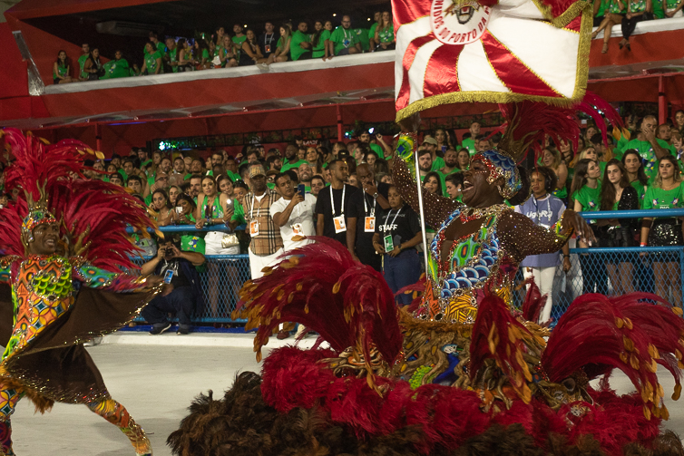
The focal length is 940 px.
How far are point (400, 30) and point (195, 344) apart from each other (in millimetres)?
7164

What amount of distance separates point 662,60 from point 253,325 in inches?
460

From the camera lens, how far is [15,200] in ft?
19.6

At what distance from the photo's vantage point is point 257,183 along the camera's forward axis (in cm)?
1097

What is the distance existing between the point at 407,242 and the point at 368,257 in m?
0.78

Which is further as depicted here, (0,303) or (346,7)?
(346,7)

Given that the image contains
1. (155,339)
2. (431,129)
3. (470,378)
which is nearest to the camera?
(470,378)

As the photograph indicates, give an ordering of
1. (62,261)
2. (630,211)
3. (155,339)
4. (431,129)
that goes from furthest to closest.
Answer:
1. (431,129)
2. (155,339)
3. (630,211)
4. (62,261)

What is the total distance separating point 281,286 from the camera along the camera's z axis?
390 cm

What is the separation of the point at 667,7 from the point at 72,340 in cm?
1184

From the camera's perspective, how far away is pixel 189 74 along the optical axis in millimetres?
19007

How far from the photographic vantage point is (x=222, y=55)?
64.6 feet

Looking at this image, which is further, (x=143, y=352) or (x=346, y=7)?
(x=346, y=7)

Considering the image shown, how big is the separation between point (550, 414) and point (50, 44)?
2132 cm

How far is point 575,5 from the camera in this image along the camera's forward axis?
4.31 m

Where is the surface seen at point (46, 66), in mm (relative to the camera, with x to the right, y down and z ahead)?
(-6883, -3764, 22429)

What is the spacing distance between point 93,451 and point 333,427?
3.45 m

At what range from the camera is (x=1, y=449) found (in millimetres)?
5467

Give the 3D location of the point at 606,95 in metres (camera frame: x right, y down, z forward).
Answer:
(4.31, -2.16, 15.28)

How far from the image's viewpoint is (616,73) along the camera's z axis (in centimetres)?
1433

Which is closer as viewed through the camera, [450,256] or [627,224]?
[450,256]

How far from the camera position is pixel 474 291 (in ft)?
13.4

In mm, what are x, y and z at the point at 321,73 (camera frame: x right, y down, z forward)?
(-371, -2827, 17426)
